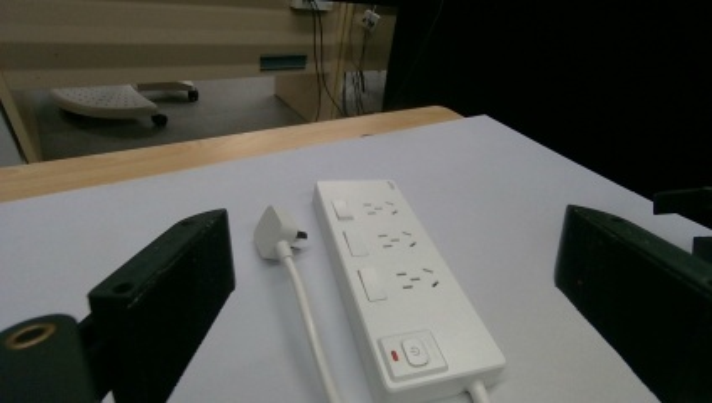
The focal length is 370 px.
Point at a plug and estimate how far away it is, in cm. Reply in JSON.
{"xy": [277, 229], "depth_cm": 28.7}
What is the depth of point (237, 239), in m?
0.317
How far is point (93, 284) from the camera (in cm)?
25.8
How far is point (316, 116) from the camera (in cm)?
186.3
